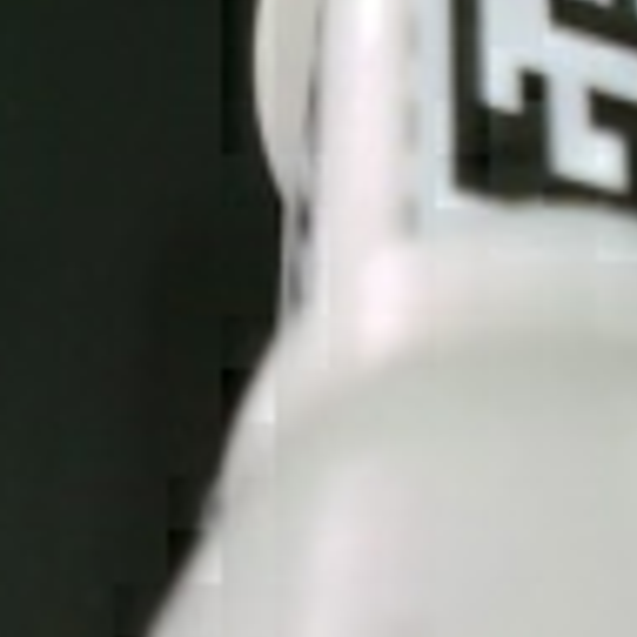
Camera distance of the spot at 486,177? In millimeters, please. 70 mm
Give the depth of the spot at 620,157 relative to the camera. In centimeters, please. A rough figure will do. 7 cm
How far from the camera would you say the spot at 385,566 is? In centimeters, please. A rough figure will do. 5 cm
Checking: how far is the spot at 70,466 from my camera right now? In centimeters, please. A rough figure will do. 12 cm
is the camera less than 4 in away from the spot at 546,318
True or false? True
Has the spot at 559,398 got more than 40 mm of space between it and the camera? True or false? True
